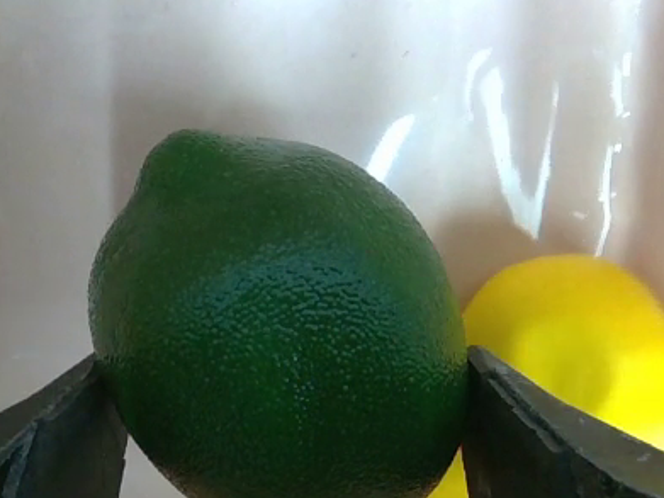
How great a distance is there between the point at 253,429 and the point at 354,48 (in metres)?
0.107

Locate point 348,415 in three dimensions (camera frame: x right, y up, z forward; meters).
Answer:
(0.002, -0.025, 0.100)

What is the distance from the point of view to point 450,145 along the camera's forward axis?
0.186 metres

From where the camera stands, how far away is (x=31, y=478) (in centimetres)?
8.7

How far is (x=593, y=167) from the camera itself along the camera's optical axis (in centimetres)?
20.2

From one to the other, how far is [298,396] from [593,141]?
0.141 meters

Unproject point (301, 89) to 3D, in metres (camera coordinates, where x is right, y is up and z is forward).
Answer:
(-0.008, 0.040, 0.169)

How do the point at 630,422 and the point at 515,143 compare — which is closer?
the point at 630,422

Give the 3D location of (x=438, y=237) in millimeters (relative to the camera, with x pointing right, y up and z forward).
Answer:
(30, 3, 192)

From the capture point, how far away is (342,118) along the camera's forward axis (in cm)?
17.4

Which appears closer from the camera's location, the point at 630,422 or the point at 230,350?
the point at 230,350

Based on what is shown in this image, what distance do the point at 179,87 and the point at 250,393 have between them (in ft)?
0.293

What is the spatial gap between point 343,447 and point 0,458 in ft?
0.159

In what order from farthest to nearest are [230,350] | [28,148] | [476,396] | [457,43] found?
[457,43] → [28,148] → [476,396] → [230,350]

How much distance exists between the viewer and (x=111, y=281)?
0.359 ft

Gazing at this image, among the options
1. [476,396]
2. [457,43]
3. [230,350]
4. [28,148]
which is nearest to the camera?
[230,350]

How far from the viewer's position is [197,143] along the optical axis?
12.3 centimetres

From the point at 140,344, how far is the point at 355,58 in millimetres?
100

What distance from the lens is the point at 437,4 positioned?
17.4cm

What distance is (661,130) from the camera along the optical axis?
206 millimetres

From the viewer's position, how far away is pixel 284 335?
0.099m

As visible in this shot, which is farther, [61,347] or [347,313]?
[61,347]

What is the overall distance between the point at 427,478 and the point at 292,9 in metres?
0.113
